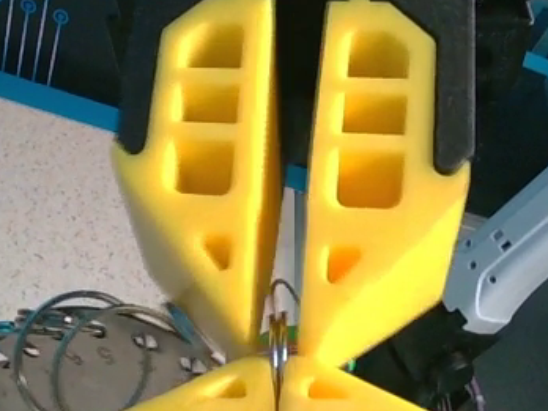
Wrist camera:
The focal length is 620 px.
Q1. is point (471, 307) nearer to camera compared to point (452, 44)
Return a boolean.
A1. false

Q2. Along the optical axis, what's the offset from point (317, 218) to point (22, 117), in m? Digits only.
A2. 0.576

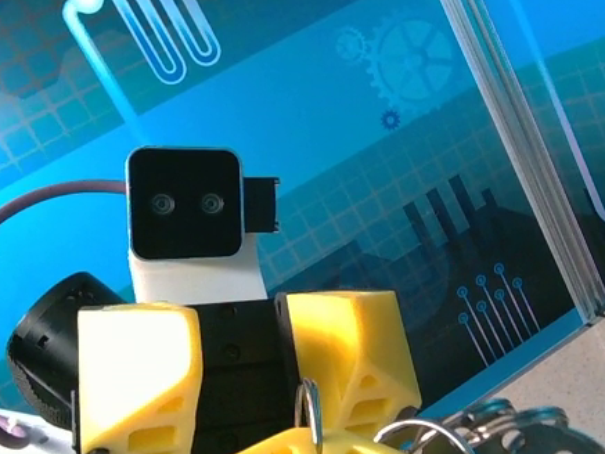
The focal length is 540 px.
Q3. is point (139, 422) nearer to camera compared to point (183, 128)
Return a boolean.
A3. true

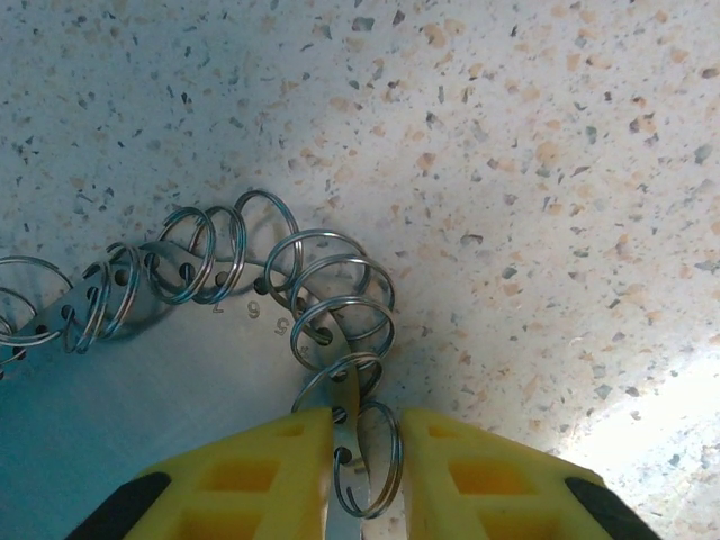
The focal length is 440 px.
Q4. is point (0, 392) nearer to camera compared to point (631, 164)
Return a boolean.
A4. false

